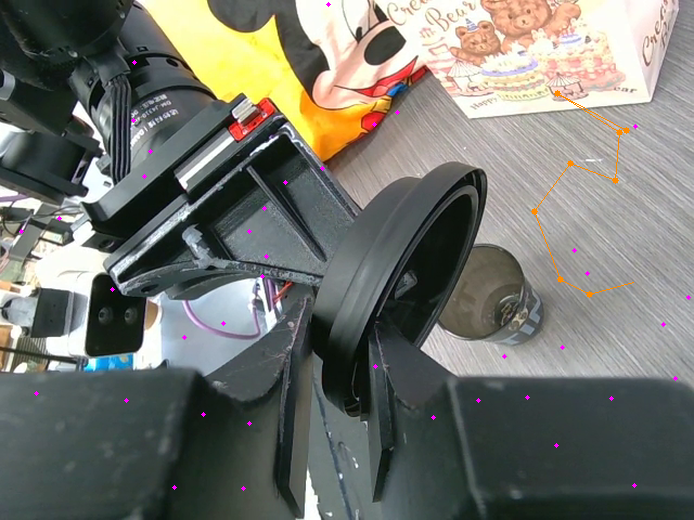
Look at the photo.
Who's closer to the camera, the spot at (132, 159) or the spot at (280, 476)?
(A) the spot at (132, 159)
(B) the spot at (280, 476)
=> B
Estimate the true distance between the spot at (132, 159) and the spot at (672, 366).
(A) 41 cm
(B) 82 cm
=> A
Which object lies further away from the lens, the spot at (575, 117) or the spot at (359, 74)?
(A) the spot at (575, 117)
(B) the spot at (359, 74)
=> B
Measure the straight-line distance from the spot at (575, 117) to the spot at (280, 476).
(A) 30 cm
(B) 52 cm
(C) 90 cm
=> B
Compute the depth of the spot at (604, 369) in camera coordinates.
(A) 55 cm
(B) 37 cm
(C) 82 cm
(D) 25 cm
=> B
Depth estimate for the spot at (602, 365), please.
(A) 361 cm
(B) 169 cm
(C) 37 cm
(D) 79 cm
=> C
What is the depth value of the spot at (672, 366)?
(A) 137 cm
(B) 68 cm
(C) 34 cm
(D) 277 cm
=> C
